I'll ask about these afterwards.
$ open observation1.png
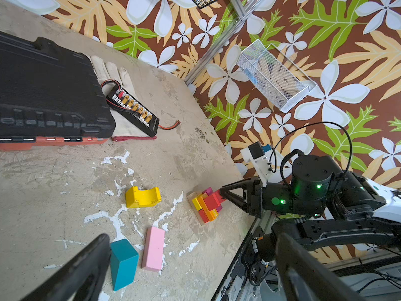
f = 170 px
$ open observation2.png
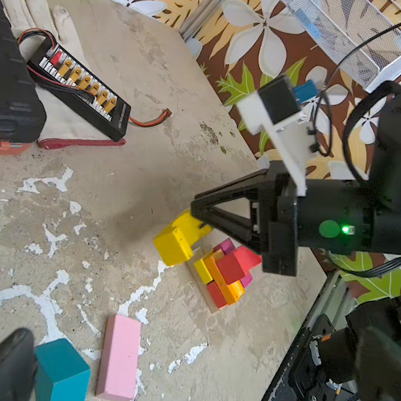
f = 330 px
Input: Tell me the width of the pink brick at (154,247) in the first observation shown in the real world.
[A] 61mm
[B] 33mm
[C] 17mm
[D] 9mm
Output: B
